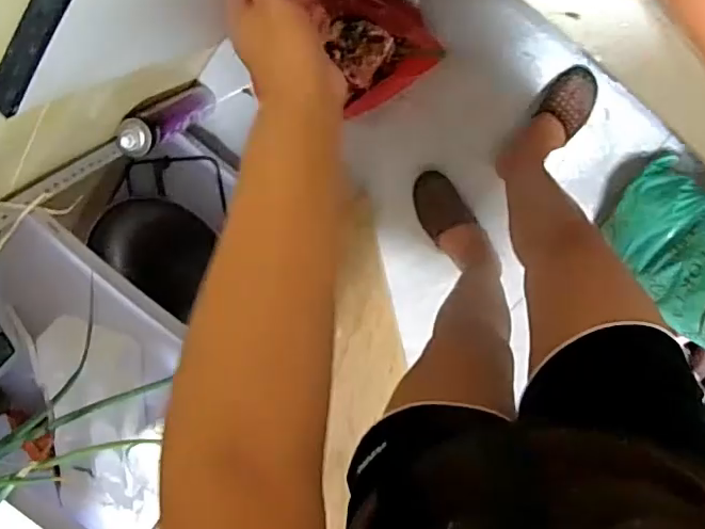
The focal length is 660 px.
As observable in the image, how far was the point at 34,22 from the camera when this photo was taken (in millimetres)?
502

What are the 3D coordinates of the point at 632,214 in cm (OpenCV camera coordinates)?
(49.5, -8.1, 108.8)

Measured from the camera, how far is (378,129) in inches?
50.31

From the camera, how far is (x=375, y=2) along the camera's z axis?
3.428 ft

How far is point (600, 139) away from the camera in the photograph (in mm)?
1133

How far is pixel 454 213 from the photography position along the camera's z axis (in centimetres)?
121.1

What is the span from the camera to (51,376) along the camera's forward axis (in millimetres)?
789

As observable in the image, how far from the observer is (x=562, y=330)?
65.9cm

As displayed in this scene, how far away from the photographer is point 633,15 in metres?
0.378

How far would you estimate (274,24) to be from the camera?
39.8 centimetres

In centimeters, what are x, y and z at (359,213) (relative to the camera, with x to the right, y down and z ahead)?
(1.3, -9.3, 121.1)
